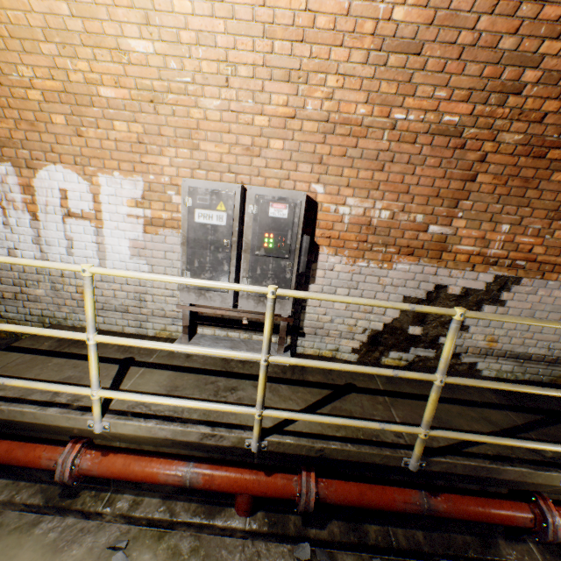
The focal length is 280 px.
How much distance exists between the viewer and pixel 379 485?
242cm

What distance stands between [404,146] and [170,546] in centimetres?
407

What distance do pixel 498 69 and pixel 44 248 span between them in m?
4.84

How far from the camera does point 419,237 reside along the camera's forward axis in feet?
10.1

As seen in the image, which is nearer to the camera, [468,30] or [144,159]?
[468,30]

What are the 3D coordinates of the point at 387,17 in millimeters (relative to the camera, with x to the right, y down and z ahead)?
(790, -1947, 2080)

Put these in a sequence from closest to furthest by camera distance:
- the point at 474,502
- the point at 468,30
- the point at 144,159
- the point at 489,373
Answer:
1. the point at 468,30
2. the point at 474,502
3. the point at 144,159
4. the point at 489,373

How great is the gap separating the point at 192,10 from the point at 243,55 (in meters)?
0.46

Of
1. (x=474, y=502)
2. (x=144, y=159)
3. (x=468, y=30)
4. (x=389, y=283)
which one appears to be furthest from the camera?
(x=389, y=283)

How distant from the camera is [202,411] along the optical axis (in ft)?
7.91

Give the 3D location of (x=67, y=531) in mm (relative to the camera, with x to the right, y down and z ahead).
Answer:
(-1748, 2065, 2307)

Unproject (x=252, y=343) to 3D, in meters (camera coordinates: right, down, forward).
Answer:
(-0.34, 0.76, 3.42)

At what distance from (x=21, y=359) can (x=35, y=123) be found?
93.9 inches

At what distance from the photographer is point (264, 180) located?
2.95m

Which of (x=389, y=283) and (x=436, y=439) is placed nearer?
(x=436, y=439)

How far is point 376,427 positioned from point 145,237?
299 centimetres

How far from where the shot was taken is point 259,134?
2746 millimetres

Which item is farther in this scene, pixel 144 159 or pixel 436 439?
pixel 144 159

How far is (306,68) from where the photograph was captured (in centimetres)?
238

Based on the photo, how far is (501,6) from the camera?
197 cm

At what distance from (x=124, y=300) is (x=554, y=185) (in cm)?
486

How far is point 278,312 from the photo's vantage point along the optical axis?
3.08 meters

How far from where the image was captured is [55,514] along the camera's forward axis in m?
2.40
